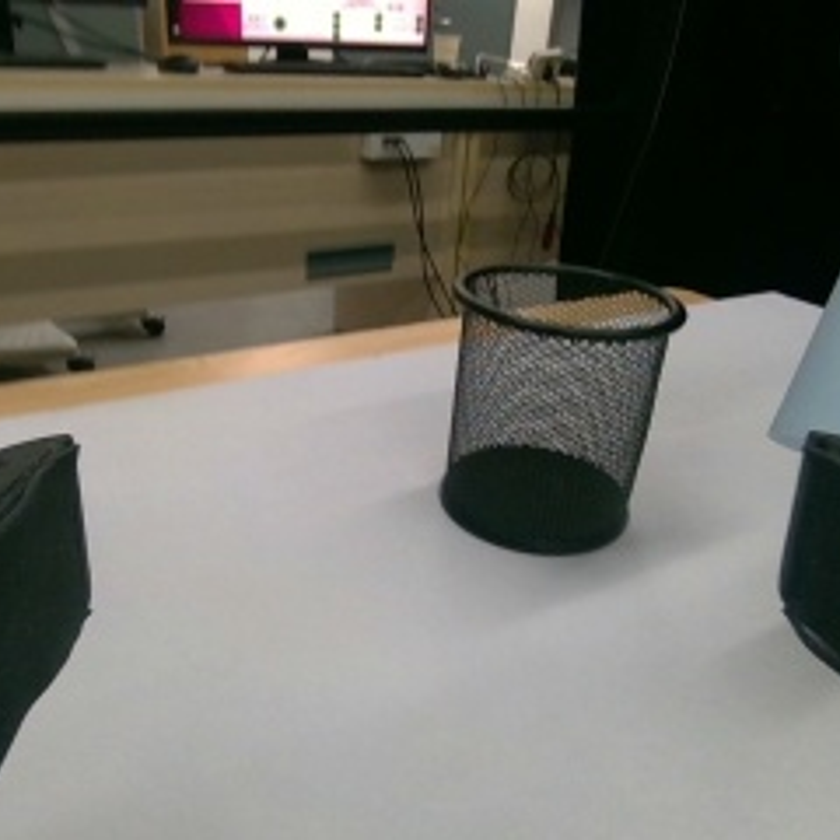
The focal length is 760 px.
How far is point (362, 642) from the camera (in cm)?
25.9
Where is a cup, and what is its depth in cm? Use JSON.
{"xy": [565, 341], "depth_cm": 26.5}
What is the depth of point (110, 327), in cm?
218.3
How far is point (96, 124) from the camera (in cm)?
101.1
